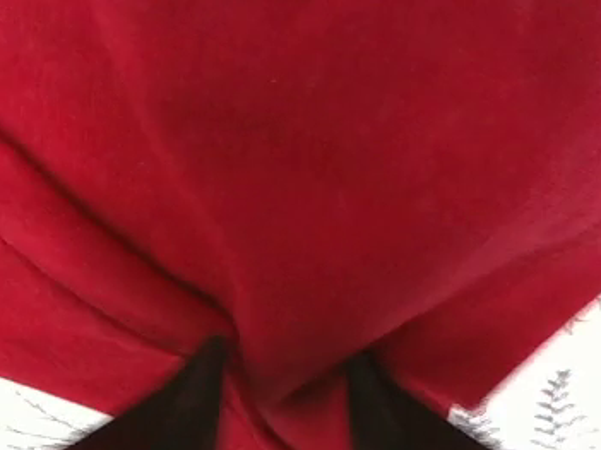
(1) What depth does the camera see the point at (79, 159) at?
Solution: 12.3cm, roughly.
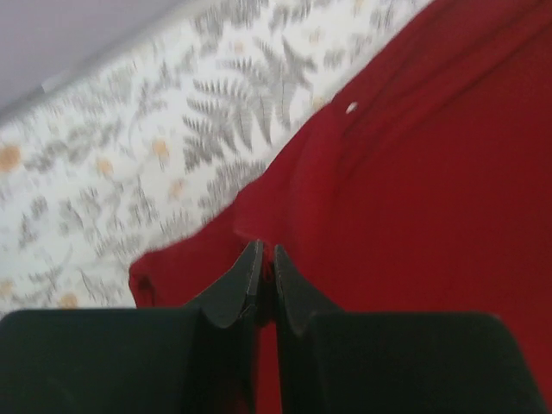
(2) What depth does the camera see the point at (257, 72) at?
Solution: 32.0cm, roughly.
